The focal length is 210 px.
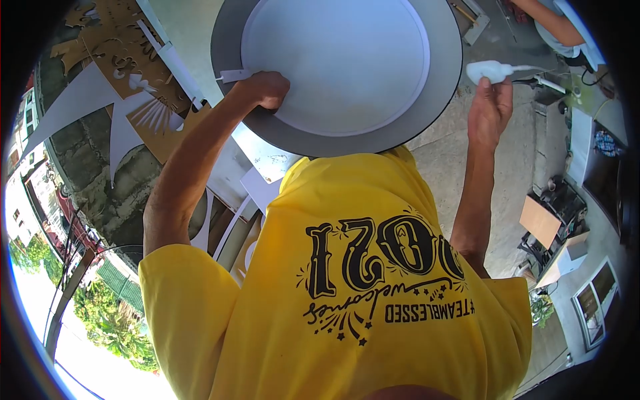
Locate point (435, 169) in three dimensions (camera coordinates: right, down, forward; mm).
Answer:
(853, -217, 1354)

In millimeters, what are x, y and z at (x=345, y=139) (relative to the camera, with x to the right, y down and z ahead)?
(55, -135, 456)

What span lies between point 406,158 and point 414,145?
1.03m

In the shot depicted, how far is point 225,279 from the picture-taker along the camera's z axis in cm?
19.2

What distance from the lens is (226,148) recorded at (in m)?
1.15

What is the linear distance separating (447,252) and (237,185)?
1187 mm

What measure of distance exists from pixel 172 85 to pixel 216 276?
147.2 cm

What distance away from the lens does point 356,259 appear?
0.674 feet

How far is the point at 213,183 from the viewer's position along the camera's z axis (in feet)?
3.75

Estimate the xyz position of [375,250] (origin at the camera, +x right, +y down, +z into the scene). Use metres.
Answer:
(0.058, 0.055, 0.207)

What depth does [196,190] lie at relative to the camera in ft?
0.78

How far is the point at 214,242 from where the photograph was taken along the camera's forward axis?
39.44 inches

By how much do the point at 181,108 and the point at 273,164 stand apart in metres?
1.03

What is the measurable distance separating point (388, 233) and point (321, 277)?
0.10 meters

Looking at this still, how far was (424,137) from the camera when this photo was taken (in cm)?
122.2

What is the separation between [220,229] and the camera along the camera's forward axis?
1054 mm

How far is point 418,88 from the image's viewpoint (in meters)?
0.40
